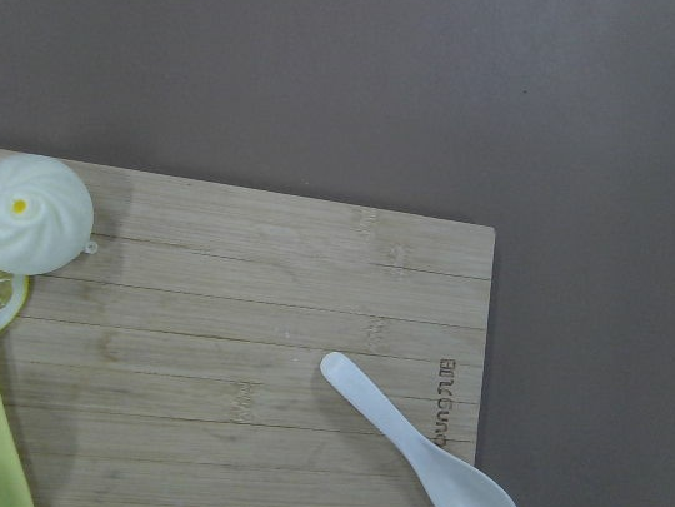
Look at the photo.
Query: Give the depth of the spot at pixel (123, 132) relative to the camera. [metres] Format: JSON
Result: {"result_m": 0.338}
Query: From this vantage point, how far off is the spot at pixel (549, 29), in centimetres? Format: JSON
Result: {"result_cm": 40.7}
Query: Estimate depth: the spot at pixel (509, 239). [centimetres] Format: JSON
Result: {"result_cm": 38.5}
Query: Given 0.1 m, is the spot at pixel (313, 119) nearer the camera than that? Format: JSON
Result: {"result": false}
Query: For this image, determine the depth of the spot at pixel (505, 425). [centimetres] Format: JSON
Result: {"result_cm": 37.1}
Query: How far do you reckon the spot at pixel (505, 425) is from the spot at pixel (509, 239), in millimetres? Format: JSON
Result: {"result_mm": 119}
